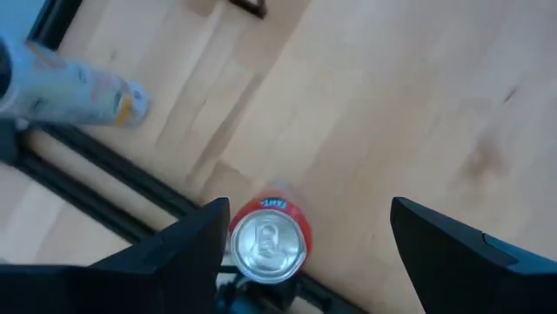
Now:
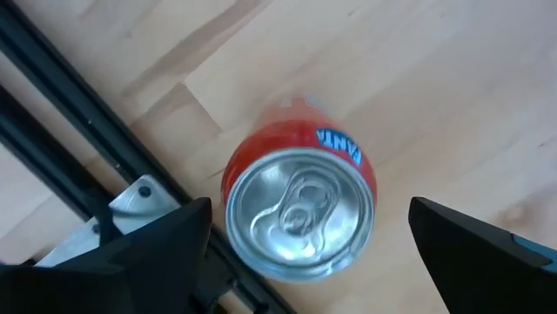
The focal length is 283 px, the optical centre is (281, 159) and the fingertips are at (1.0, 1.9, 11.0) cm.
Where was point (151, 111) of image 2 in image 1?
[206, 184]
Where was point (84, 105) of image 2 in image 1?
[166, 193]
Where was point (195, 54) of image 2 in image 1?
[222, 140]
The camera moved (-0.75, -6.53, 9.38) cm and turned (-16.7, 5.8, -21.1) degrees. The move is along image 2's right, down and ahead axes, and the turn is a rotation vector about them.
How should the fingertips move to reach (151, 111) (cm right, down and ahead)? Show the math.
In image 1: (206, 184)
Lens distortion: small
Without the rotation = (206, 184) rotated by (16.7, -5.8, 21.1) degrees = (183, 65)
Parallax in y = 65 - 111 = -46 px
Pixels from centre = 65 - 159 = -94 px
Depth = (focal length * move down - pixels from centre * move ahead) / parallax = (283 * (-6.53) - (-94) * 9.38) / (-46) = (-1847.99 - (-881.72)) / (-46) = -966.27 / (-46) = 21.0 cm
Right of the camera = (x - centre x) * depth / focal length = (151 - 281) * 21.0 / 283 = -9.6 cm
Down from the camera = (y - centre y) * depth / focal length = (111 - 159) * 21.0 / 283 = -3.6 cm
From the fingertips = (right, down, depth) - fingertips = (-9.6, -3.6, 21.0) - (1.0, 1.9, 11.0) = (-10.6, -5.5, 10.0) cm
Would the fingertips close on that exact spot? no
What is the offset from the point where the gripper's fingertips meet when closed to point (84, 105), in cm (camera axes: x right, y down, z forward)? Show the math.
In image 1: (166, 193)
Lens distortion: small
Without the rotation = (166, 193) rotated by (16.7, -5.8, 21.1) degrees = (138, 58)
Parallax in x = 138 - 84 = 54 px
Pixels from centre = 138 - 281 = -143 px
Depth = (focal length * move right - pixels from centre * move ahead) / parallax = (283 * (-0.75) - (-143) * 9.38) / 54 = (-212.25 - (-1341.34)) / 54 = 1129.09 / 54 = 20.9 cm
Right of the camera: about -14.7 cm
Down from the camera: about -4.1 cm
From the fingertips = (right, down, depth) - fingertips = (-14.7, -4.1, 20.9) - (1.0, 1.9, 11.0) = (-15.7, -6.0, 9.9) cm
Would the fingertips close on that exact spot? no
